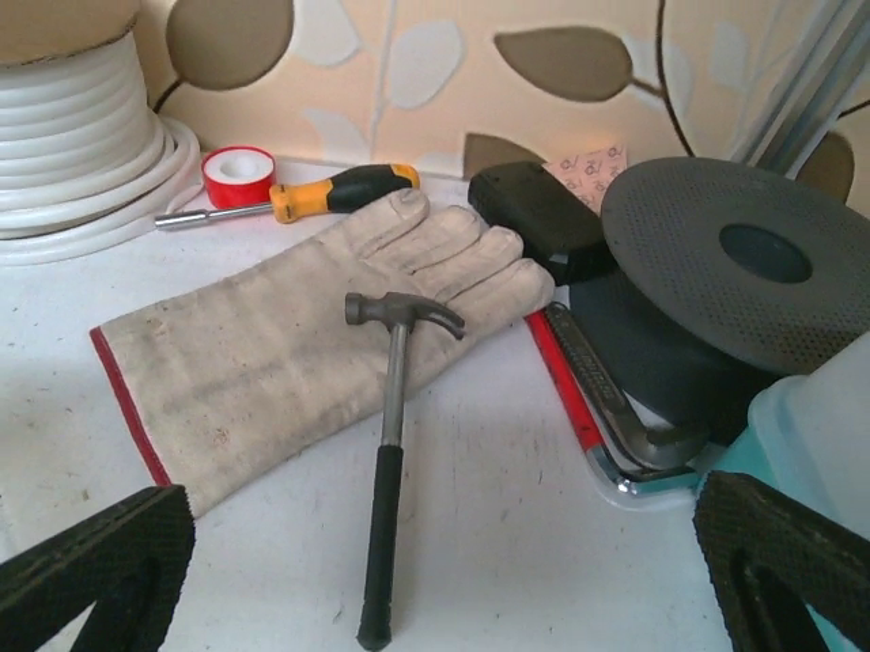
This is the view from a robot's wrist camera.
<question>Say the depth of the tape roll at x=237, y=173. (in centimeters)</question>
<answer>37.7 centimeters</answer>
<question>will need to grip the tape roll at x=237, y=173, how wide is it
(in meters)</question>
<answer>0.048 meters</answer>
